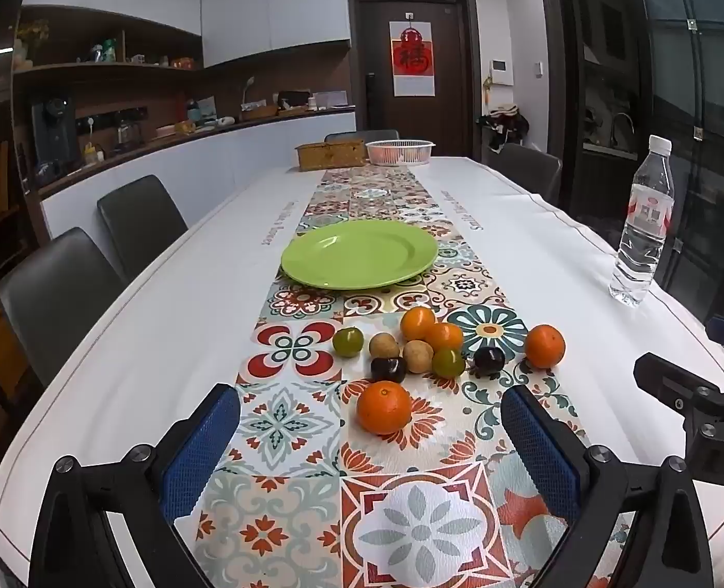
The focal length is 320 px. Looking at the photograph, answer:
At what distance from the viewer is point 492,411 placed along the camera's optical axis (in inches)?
8.74

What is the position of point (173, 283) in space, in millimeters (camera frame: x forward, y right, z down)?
(452, -307, -17)

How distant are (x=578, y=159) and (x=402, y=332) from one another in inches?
82.67

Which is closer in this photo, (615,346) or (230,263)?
(615,346)

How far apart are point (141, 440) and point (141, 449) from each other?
0.710ft

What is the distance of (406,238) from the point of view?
477 mm

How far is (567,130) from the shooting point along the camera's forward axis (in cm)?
152.3

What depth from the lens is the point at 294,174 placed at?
3.580ft

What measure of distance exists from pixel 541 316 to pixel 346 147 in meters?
0.99

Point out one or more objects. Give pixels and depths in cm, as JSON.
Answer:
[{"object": "patterned table runner", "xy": [420, 529], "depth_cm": 15.2}]

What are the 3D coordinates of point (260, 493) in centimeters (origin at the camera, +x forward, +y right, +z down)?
(17.8, -7.1, 13.6)

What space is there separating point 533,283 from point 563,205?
195.7cm

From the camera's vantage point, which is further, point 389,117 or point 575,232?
point 389,117

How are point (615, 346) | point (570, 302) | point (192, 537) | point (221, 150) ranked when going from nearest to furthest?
1. point (192, 537)
2. point (615, 346)
3. point (570, 302)
4. point (221, 150)

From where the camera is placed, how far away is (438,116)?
2224 mm

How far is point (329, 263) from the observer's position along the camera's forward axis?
1.449 feet

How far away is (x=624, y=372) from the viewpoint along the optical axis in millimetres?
225

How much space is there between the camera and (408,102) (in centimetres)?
217.2
